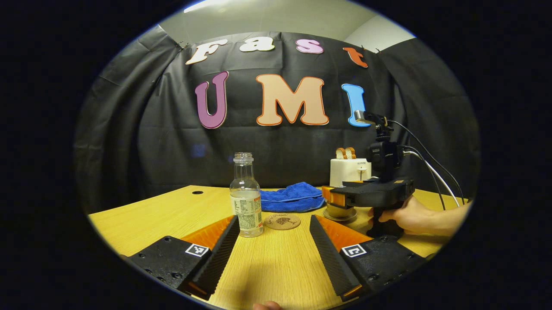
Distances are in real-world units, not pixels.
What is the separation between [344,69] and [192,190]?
3.876 feet

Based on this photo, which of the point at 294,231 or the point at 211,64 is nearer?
the point at 294,231

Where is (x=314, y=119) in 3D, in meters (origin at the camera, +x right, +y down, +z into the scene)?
(0.186, -0.210, 0.627)

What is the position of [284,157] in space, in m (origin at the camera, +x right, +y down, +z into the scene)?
(0.041, -0.001, 0.649)

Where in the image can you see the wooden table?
(142, 219)

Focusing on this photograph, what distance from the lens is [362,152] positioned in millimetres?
621

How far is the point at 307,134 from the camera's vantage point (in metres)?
0.64

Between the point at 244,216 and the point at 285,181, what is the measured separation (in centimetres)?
43.9

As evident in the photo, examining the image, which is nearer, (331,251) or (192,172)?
(331,251)

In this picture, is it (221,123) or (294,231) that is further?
(221,123)

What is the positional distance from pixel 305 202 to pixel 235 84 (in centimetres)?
69.8

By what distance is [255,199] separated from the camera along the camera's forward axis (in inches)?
9.70

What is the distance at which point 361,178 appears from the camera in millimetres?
411

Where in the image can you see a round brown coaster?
(285, 222)

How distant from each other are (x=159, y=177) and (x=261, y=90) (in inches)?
31.88

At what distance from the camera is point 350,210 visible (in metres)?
0.28

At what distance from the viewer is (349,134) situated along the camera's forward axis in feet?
2.08

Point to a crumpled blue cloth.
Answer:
(291, 197)

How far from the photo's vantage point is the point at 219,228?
4.35 inches

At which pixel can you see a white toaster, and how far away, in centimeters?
(349, 171), 43.0 centimeters

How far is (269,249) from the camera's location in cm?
20.6

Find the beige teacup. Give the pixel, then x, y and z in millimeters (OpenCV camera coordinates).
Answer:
(339,212), at (153, 149, 281)
